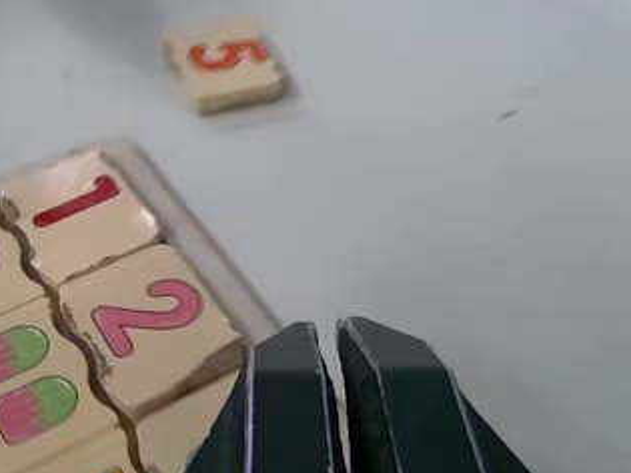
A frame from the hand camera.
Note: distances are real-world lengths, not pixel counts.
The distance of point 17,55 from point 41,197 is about 6.8cm.
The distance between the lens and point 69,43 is 22.6cm.
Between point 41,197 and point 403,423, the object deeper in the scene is point 41,197.
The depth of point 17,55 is 22.1cm.
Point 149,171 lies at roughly 18.7cm from the camera.
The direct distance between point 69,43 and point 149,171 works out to 6.4cm.
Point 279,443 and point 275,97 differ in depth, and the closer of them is point 279,443.
